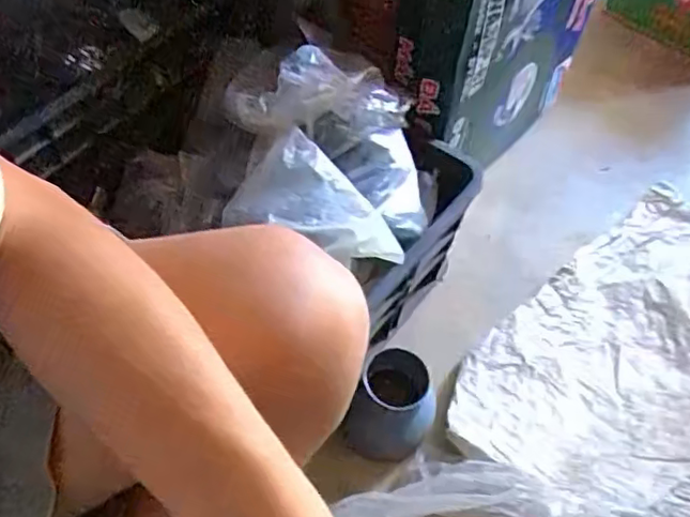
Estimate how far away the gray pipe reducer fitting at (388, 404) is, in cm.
64.8
